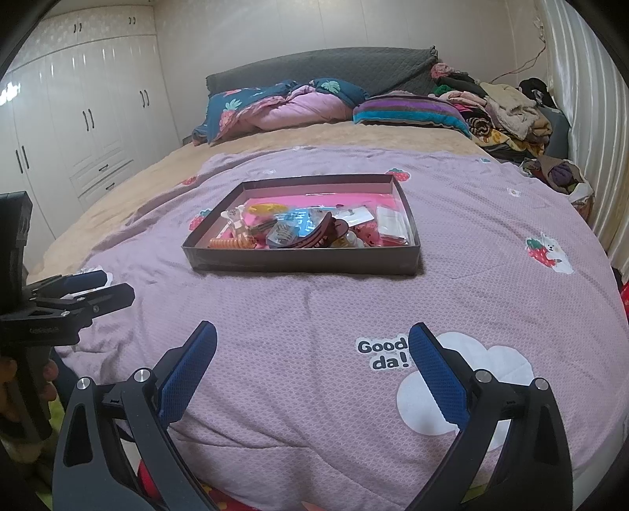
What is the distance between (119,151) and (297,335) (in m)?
2.671

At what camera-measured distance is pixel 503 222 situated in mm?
304

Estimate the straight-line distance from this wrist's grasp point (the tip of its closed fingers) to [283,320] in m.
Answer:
0.112

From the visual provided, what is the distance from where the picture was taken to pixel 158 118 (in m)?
2.041

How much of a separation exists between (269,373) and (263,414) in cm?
3.8

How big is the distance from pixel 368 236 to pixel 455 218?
0.556 ft

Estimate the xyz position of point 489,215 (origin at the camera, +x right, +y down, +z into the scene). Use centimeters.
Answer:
(30.0, -7.4, 32.5)

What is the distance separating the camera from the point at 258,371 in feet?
0.629

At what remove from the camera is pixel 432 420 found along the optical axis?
0.452 ft

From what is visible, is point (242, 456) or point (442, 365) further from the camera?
point (242, 456)

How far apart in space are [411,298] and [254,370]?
0.549 ft

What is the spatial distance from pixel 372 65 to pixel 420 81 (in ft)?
1.366

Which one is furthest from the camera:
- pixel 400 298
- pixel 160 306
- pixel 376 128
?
pixel 376 128

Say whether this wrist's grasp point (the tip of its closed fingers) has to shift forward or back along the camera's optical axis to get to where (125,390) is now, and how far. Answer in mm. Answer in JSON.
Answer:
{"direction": "back", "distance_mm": 77}

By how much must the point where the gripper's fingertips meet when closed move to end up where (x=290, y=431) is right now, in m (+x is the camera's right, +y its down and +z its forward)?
(-0.018, 0.099, 0.023)

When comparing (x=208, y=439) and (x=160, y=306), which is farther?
(x=160, y=306)

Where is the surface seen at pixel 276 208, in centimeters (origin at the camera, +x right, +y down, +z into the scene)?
(-5.4, -7.5, 35.7)

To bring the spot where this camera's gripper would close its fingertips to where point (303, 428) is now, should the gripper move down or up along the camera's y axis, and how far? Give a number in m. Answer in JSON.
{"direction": "down", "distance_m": 0.094}

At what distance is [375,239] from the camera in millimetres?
284

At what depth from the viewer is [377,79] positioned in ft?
5.095

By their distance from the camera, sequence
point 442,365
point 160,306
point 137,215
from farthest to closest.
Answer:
point 137,215
point 160,306
point 442,365

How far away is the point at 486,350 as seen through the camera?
0.543 ft

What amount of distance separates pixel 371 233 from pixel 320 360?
6.39 inches

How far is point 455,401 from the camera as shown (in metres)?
0.061

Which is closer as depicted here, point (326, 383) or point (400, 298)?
point (326, 383)

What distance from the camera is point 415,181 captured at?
450 millimetres

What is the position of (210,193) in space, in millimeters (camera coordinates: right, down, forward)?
(-244, -154, 526)
